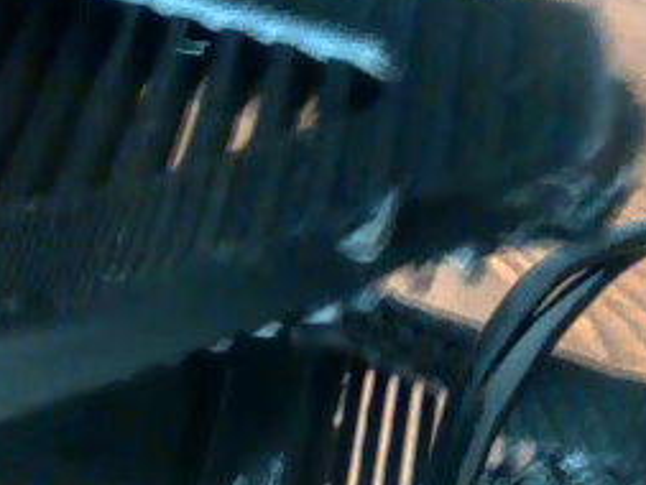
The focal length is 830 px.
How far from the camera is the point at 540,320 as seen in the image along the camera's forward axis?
0.352 ft

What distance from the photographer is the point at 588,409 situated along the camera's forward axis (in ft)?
0.386

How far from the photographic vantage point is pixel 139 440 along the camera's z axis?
138 mm

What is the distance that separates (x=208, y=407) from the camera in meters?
0.149

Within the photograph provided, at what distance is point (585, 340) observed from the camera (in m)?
0.434

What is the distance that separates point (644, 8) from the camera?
1.640 ft

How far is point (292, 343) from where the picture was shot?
5.83 inches

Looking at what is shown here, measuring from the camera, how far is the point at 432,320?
14.2 centimetres

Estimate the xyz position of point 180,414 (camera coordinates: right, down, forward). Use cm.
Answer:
(-2.4, 3.0, 14.7)

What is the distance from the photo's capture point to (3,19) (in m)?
0.080
